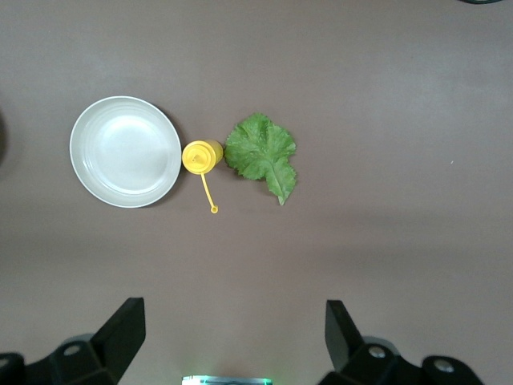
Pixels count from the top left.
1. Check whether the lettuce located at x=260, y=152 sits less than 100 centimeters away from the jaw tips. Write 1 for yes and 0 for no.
1
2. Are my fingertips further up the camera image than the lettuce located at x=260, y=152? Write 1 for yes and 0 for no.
0
